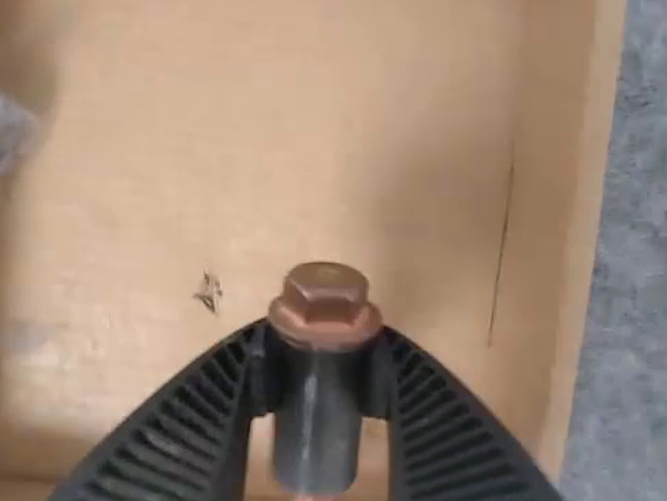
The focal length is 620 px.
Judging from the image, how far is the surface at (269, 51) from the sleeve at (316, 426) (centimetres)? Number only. 11.3
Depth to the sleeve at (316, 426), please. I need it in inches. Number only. 4.6
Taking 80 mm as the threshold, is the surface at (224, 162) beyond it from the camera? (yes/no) yes
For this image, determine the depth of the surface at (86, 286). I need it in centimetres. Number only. 18.9
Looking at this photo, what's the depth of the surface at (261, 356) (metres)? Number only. 0.114
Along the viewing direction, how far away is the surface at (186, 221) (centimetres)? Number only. 18.7
